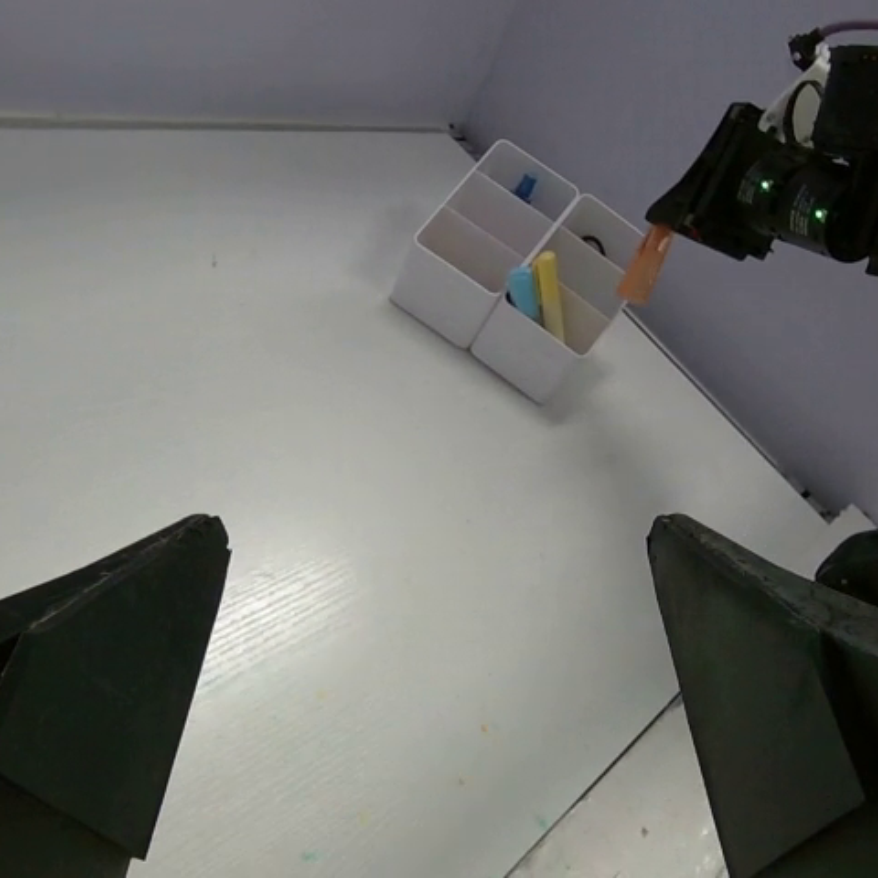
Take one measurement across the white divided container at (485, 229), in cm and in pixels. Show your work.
Physical size ≈ 19.7 cm
Edges: (421, 320), (535, 161)
Size in pixels = √((535 - 421)² + (320 - 161)²) = 196 px
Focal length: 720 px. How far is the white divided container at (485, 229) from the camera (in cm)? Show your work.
Depth = focal length × physical size / size in pixels = 720 × 19.7 / 196 = 72.4 cm
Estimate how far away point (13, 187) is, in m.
0.562
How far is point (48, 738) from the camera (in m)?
0.088
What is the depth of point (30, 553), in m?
0.397
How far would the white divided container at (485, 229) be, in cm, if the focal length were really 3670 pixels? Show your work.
Depth = focal length × physical size / size in pixels = 3670 × 19.7 / 196 = 368.9 cm
